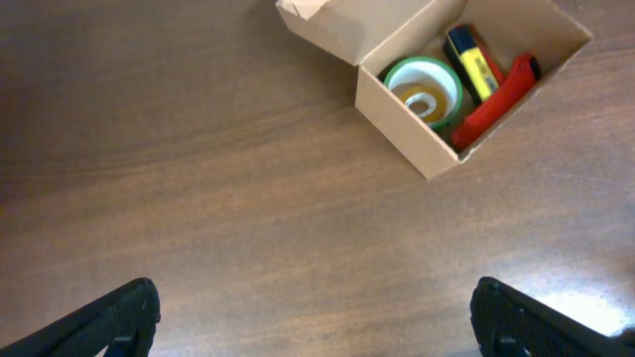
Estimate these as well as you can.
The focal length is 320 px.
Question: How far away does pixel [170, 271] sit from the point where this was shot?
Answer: 15.8 inches

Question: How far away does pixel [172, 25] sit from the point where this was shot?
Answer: 18.4 inches

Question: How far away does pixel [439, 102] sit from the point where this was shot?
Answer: 15.5 inches

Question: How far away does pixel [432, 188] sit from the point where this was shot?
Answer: 15.7 inches

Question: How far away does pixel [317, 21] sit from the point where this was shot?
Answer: 13.9 inches

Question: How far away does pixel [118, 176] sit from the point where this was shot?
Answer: 16.9 inches

